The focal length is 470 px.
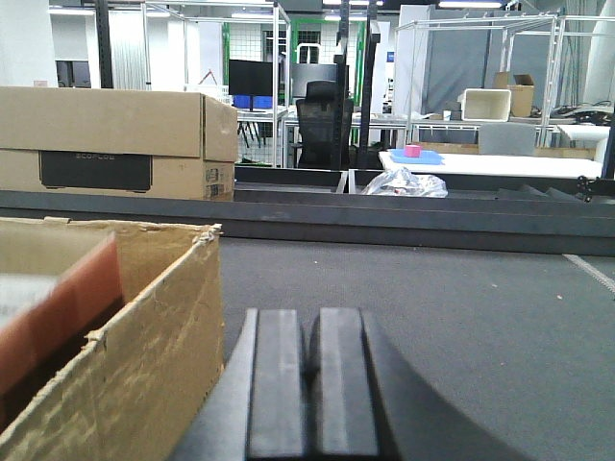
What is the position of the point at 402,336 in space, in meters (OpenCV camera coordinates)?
(0.123, 0.158, 0.621)

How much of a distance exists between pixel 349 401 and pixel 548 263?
0.918 m

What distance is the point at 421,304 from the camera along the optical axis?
0.713 meters

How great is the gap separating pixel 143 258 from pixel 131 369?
19.4 centimetres

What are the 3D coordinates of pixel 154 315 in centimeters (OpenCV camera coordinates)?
(-9.3, 6.1, 29.0)

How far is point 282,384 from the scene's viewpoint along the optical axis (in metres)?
0.084

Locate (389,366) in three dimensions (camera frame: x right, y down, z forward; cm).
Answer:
(1.5, 2.8, 8.9)

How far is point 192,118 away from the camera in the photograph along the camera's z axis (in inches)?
38.06

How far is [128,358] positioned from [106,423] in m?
0.034

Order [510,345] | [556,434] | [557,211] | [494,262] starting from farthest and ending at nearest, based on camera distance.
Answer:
[557,211] > [494,262] > [510,345] > [556,434]

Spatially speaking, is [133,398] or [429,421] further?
[133,398]

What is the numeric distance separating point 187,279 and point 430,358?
349mm

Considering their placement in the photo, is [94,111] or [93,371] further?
[94,111]

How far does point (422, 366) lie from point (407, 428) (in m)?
0.522

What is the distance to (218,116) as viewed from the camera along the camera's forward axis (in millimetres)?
1056

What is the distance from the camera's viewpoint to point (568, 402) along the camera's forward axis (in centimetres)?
49.5

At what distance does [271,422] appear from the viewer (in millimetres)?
75

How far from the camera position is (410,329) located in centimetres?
63.8

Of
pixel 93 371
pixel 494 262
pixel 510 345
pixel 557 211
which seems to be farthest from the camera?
pixel 557 211

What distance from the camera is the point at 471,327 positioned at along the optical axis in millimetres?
646

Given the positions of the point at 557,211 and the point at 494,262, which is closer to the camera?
the point at 494,262

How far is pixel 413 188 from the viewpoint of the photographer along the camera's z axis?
1.391 metres

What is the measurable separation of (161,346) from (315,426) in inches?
9.93
